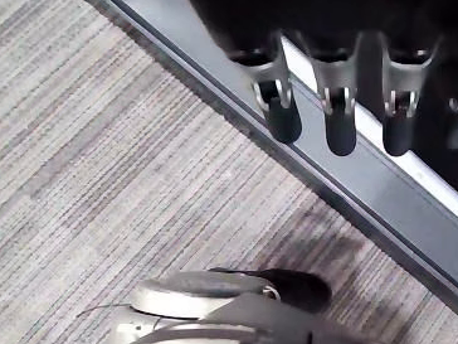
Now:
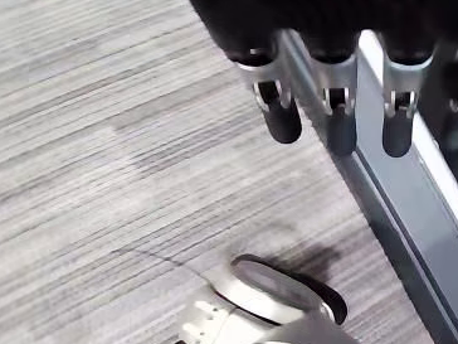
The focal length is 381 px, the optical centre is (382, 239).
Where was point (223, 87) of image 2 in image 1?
[120, 115]
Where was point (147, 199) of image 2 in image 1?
[91, 253]
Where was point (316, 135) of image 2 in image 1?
[233, 129]
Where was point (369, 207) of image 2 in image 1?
[310, 180]
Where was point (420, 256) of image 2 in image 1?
[370, 209]
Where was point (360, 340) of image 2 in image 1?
[352, 310]
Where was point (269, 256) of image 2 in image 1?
[233, 264]
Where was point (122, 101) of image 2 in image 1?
[25, 167]
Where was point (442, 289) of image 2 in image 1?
[403, 233]
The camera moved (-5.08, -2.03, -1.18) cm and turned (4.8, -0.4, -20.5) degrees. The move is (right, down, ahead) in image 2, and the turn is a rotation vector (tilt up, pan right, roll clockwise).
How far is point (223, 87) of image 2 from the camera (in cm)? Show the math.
In image 1: (120, 115)
Lens distortion: small
With the camera's turn undone = (120, 115) rotated by (-4.8, 0.4, 20.5) degrees = (184, 70)
Parallax in x = 184 - 223 = -39 px
Pixels from centre = 184 - 382 = -198 px
Depth = (focal length * move right - pixels from centre * move ahead) / parallax = (381 * (-5.08) - (-198) * (-1.18)) / (-39) = (-1935.48 - 233.64) / (-39) = -2169.12 / (-39) = 55.6 cm
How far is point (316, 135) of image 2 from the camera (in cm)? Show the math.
In image 1: (233, 129)
Lens distortion: small
With the camera's turn undone = (233, 129) rotated by (-4.8, 0.4, 20.5) degrees = (281, 119)
Parallax in x = 281 - 316 = -35 px
Pixels from centre = 281 - 382 = -101 px
Depth = (focal length * move right - pixels from centre * move ahead) / parallax = (381 * (-5.08) - (-101) * (-1.18)) / (-35) = (-1935.48 - 119.18) / (-35) = -2054.66 / (-35) = 58.7 cm
